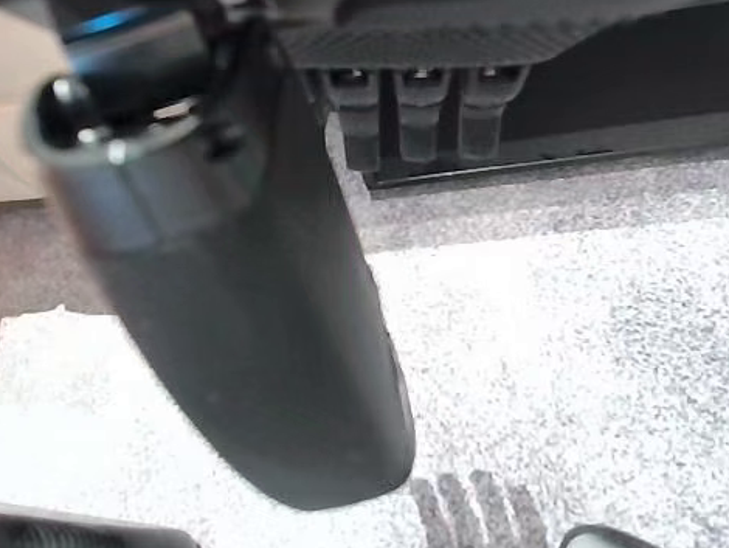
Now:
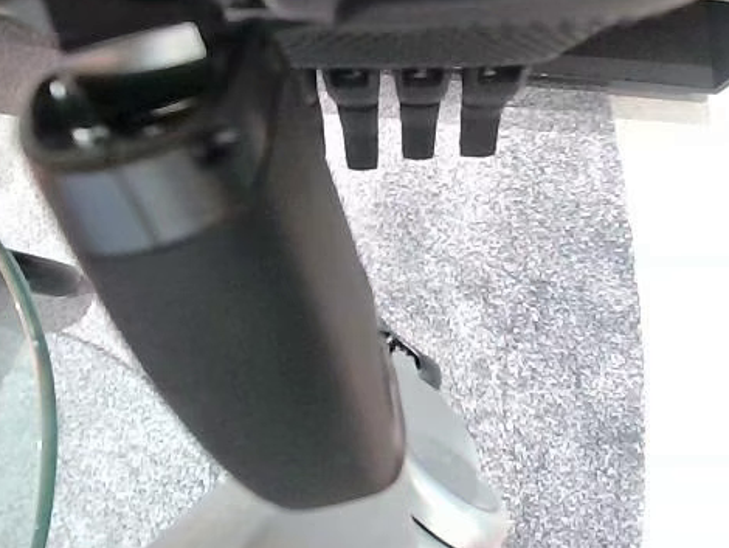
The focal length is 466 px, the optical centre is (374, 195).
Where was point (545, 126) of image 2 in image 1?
out of view
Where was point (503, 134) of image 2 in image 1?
out of view
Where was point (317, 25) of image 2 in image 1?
on the gripper
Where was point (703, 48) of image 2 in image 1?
out of view
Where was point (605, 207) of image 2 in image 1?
out of view
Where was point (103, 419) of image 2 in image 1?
out of view
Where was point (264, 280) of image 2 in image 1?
on the gripper
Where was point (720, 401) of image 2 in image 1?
out of view
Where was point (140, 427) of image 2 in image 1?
out of view
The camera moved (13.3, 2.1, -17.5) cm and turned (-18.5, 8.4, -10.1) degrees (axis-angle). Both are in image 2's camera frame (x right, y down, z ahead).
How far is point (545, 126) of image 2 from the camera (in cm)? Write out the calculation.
Match in image 1: out of view, so can't triangulate
Depth by eye ≈ 66.6 cm
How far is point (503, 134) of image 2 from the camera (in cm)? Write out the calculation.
Match in image 1: out of view, so can't triangulate
Depth by eye ≈ 66.5 cm
